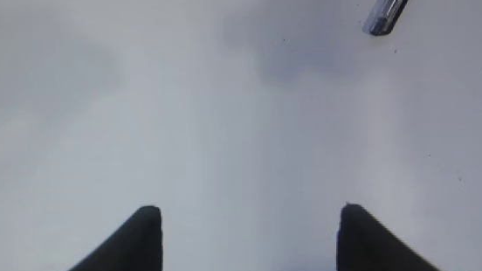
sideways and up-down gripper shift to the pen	9.1 cm right and 3.5 cm up
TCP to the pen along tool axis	18.9 cm
